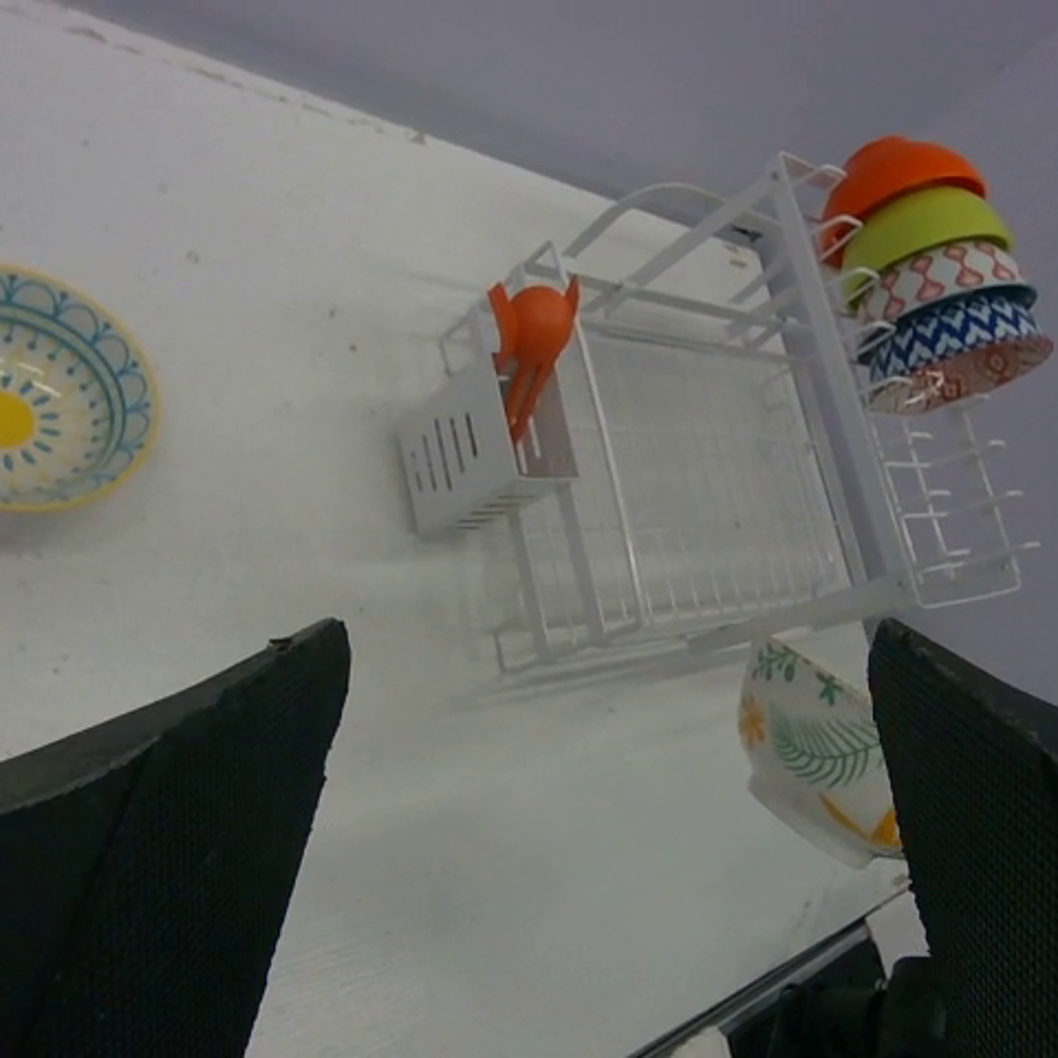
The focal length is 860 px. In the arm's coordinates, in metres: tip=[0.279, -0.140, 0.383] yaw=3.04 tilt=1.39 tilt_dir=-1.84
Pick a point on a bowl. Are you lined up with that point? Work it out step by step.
Bowl: at (40, 386)
Where the gripper would land if lowered straight down: (81, 871)
Gap right in the image ~ -0.082 m
Gap up in the image ~ 0.225 m
Image right, in the arm's axes = (cos(yaw), sin(yaw)) = (cos(3.04), sin(3.04)) = (-0.995, 0.101)
Image up, in the arm's axes = (-sin(yaw), cos(yaw)) = (-0.101, -0.995)
Move = gap right * image right + gap up * image up = -0.082 * (-0.995, 0.101) + 0.225 * (-0.101, -0.995) = (0.059, -0.232) m
Target = tip + move = (0.279, -0.140) + (0.059, -0.232) = (0.338, -0.372) m
Distance to move = sqrt(0.059**2 + (-0.232)**2) = 0.239 m
Lined up (within 0.02 m)? 0.239 >= 0.02, so no
